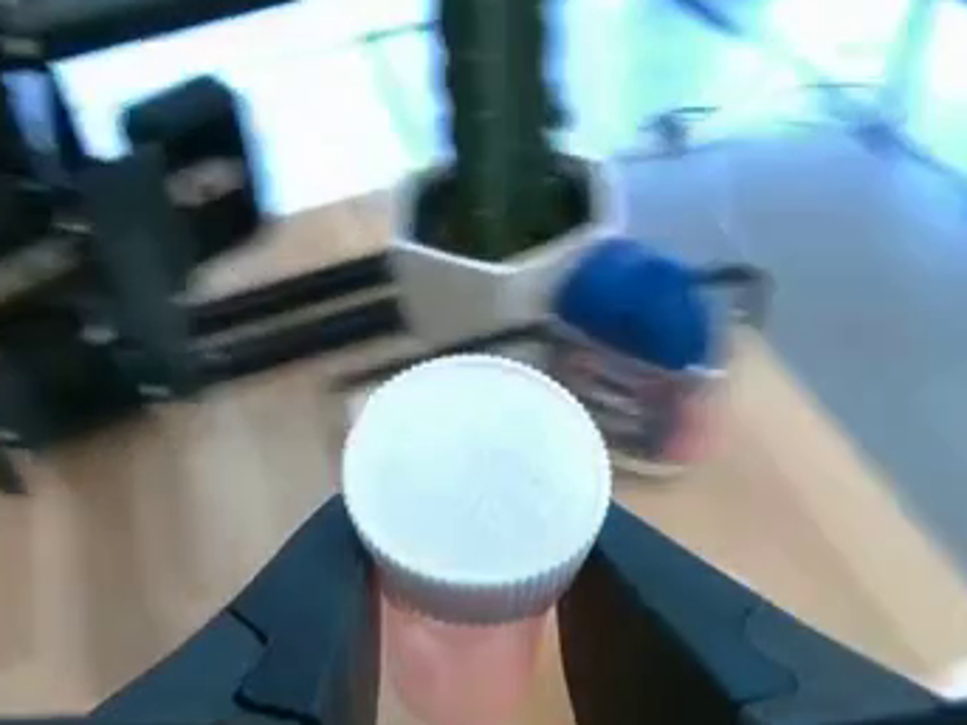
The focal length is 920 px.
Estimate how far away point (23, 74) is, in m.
0.281
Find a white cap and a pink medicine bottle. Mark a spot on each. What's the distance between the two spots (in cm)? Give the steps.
White cap: at (472, 475), depth ≈ 9.1 cm
Pink medicine bottle: at (449, 658), depth ≈ 11.1 cm
Offset in the image plane ≈ 2.5 cm
Depth offset = 11.1 − 9.1 = 2.0 cm
Straight-line distance = √(offset in the image plane² + depth offset²) = √(2.5² + 2.0²) = 3.2 cm
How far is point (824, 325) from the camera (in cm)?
180.2
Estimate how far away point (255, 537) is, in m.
0.569
